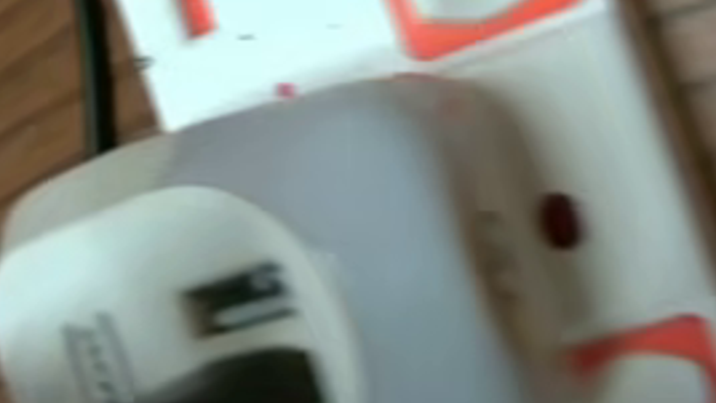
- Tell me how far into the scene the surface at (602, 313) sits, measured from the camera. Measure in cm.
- about 10.6 centimetres
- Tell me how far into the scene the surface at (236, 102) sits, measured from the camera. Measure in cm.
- about 12.2 centimetres
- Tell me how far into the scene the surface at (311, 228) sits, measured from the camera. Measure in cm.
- about 8.1 centimetres
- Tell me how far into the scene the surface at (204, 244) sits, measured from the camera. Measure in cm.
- about 8.7 centimetres
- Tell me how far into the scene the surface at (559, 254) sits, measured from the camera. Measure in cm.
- about 10.5 centimetres
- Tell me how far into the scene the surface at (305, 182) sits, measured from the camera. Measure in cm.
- about 8.2 centimetres
